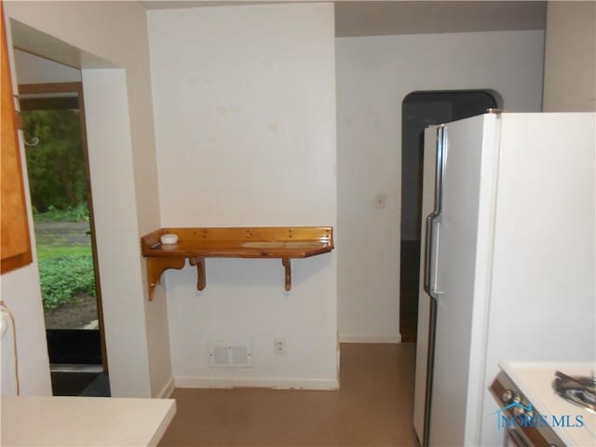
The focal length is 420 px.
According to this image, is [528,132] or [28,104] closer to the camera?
[528,132]

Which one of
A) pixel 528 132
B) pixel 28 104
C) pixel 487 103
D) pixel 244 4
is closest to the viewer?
pixel 528 132

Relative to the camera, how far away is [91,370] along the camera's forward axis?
3.04 metres

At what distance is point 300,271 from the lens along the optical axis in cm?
260

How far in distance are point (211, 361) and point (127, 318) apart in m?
0.65

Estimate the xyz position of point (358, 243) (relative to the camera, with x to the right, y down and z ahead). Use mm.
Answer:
(468, 156, 3238)

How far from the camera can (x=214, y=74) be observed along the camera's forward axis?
96.3 inches

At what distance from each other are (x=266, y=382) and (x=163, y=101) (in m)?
1.89

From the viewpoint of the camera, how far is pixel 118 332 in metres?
2.39

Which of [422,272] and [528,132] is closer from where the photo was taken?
[528,132]

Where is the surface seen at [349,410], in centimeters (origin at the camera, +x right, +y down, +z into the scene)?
(31, 111, 248)

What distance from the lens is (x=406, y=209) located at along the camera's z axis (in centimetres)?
455

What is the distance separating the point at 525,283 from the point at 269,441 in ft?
5.11

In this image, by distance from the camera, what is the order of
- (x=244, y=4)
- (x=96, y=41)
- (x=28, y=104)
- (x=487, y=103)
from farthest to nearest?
(x=487, y=103)
(x=28, y=104)
(x=244, y=4)
(x=96, y=41)

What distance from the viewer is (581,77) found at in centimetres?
184

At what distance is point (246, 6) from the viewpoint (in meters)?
2.37

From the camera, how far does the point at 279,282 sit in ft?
8.63

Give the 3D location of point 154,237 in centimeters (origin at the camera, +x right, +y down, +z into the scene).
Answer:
(-85, 8, 246)

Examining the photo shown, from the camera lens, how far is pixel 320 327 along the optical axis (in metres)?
2.64

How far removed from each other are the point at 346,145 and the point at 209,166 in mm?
1111

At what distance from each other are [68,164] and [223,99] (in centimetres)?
128

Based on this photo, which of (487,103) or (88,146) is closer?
(88,146)

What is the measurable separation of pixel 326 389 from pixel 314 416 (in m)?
0.29
